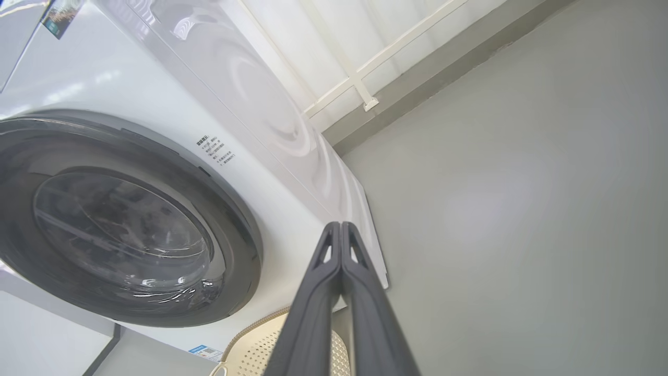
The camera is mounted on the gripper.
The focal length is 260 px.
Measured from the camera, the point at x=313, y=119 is 1.34 m away.
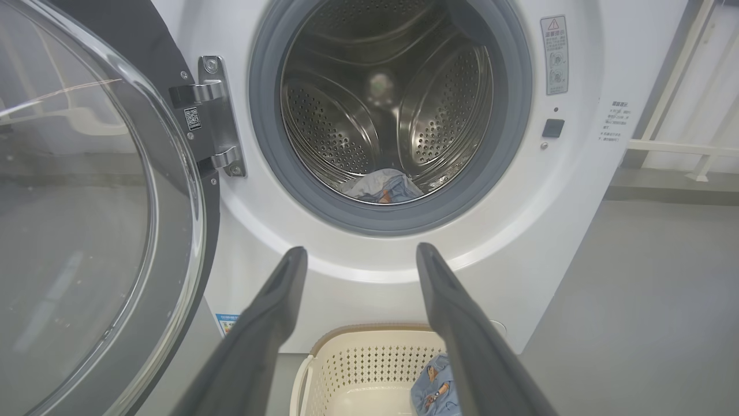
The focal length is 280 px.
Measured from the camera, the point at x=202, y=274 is 0.22 m away.
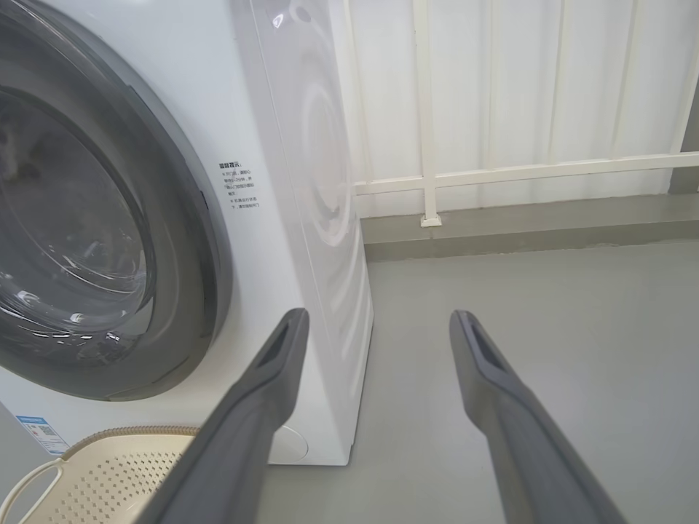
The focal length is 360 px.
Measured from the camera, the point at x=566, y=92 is 1.12 m away.
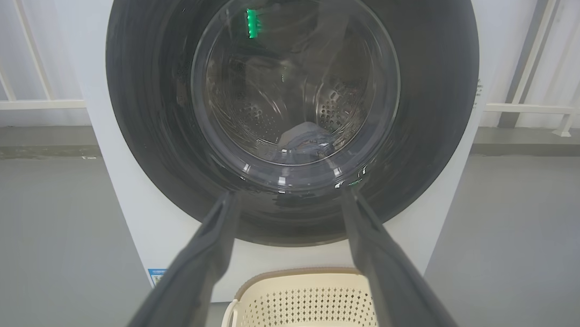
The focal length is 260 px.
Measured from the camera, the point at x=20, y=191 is 0.95 m away.
